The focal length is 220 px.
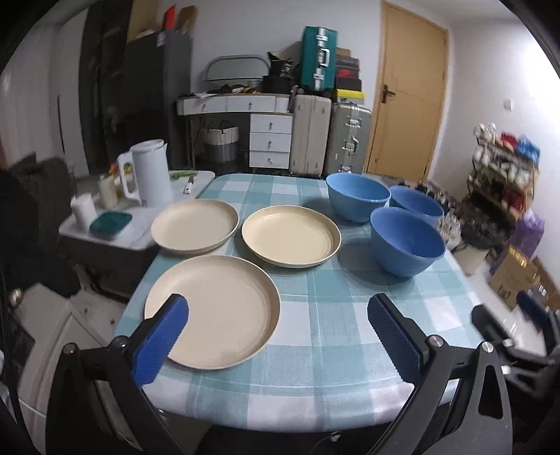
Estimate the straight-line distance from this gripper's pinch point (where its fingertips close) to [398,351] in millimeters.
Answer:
81

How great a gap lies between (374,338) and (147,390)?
0.319 m

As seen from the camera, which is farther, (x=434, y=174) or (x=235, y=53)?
(x=434, y=174)

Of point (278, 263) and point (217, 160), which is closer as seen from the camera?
point (278, 263)

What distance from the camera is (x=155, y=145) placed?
59.6cm

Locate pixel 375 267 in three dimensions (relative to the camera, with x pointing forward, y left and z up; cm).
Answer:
(39.0, -19.3, -6.9)

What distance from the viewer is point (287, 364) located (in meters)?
0.234

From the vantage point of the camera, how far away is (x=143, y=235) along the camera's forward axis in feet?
1.794

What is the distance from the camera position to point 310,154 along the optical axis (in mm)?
1717

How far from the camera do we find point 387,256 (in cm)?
33.8

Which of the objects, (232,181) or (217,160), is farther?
(217,160)

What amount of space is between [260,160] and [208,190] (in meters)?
1.278

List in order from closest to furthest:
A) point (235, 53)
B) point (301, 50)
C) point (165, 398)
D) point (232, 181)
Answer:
point (165, 398), point (232, 181), point (301, 50), point (235, 53)

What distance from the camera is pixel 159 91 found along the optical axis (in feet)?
4.396

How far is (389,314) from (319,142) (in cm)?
177.6

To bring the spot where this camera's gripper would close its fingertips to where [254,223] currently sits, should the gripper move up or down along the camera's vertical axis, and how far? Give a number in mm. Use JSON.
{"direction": "up", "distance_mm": 53}

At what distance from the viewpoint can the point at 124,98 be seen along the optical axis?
1.349 m

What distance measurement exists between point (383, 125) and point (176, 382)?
2.544 m

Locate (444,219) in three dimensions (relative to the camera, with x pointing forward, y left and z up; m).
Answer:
(1.286, -1.285, 0.101)

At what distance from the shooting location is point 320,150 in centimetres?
169.4

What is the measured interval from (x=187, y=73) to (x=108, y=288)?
2.013 m

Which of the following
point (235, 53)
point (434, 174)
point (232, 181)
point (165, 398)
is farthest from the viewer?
point (434, 174)

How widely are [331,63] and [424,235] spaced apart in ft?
5.368

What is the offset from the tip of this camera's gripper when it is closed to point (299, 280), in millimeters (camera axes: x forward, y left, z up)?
(224, -38, -46)

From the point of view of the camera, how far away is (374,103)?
179.6 centimetres

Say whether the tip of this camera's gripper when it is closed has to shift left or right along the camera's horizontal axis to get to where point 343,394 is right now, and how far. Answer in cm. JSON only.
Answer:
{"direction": "right", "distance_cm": 8.1}

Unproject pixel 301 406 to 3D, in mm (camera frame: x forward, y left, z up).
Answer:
(187, -28, -201)
